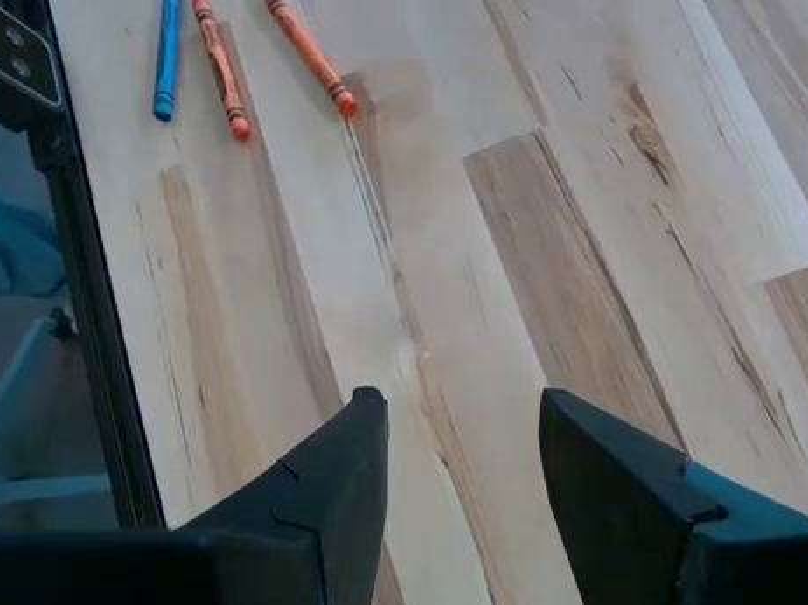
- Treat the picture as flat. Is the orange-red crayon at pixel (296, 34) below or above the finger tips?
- above
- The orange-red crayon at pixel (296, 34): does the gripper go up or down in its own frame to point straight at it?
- up
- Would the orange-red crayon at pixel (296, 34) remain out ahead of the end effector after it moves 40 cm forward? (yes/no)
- no
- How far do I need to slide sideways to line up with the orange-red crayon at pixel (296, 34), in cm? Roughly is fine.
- left by 7 cm
